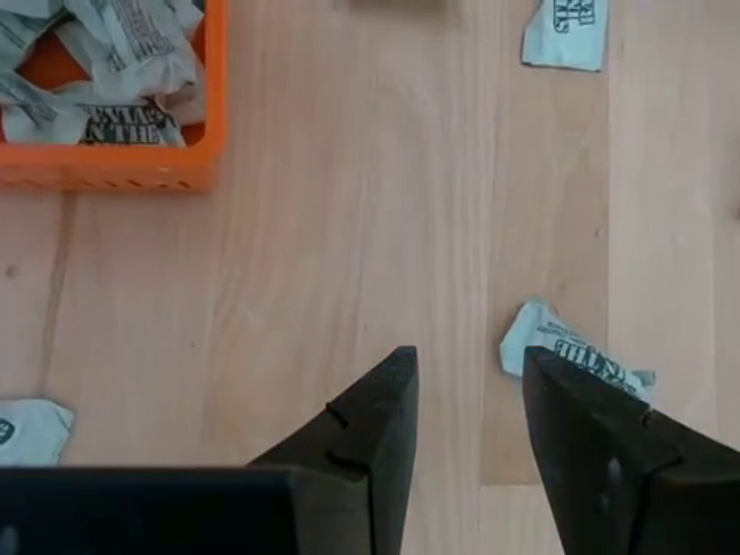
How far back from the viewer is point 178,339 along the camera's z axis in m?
0.167

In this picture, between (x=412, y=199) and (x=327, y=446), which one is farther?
(x=412, y=199)

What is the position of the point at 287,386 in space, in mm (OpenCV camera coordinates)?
(-27, 36, 167)

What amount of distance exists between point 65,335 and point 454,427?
0.421 ft

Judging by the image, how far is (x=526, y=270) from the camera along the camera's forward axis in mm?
180

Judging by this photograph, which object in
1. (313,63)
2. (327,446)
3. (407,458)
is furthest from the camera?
(313,63)

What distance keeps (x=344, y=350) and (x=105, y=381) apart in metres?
0.075

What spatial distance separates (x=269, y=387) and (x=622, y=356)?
128 millimetres

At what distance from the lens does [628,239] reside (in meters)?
0.185

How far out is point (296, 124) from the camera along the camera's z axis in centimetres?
18.1

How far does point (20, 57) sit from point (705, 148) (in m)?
0.250

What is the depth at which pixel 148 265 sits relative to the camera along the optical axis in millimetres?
170

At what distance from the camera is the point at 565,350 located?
0.540ft

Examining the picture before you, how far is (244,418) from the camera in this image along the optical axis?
165 mm

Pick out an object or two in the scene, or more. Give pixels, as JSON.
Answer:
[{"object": "loose sachet", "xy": [572, 353]}]

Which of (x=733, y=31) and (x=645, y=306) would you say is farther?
(x=733, y=31)

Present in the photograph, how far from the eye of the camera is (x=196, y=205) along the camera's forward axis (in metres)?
0.174

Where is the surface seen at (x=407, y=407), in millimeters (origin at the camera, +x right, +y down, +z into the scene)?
(6, 22, 83)
